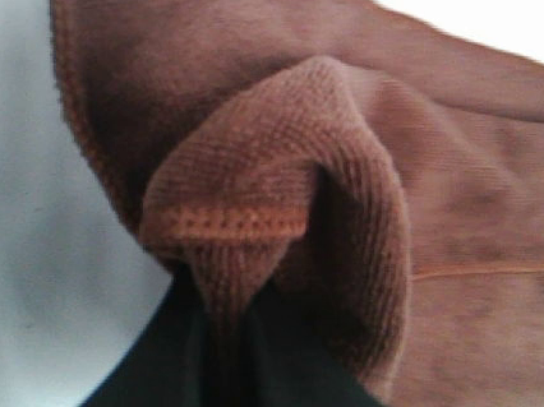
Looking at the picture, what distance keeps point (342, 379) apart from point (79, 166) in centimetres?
11.5

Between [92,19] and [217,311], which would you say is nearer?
[217,311]

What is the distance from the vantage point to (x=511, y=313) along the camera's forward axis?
0.803ft

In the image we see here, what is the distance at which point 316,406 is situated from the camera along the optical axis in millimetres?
76

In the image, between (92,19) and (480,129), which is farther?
(480,129)

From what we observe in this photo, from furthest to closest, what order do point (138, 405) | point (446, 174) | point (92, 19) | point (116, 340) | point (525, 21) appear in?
point (525, 21)
point (446, 174)
point (116, 340)
point (92, 19)
point (138, 405)

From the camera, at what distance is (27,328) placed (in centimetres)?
17.1

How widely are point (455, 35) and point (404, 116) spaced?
3.9cm

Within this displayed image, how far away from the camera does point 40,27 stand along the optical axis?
0.164 m

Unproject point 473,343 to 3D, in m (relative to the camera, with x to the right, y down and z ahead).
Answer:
(0.071, 0.049, 0.238)

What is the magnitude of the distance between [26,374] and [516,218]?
0.173 m

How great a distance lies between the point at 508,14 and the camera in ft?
0.827

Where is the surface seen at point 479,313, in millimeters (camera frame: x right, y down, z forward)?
(74, 39, 239)

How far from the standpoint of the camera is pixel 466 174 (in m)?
0.223

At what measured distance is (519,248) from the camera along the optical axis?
243 millimetres

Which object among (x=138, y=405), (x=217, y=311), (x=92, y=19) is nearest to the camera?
(x=138, y=405)

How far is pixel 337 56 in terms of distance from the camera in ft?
0.632

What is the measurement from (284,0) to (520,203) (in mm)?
119

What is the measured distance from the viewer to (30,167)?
16.7cm

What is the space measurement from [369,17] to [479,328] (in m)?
0.118

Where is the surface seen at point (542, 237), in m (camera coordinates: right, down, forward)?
(0.099, 0.012, 0.246)

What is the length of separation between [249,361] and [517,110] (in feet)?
0.600

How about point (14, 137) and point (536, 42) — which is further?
point (536, 42)
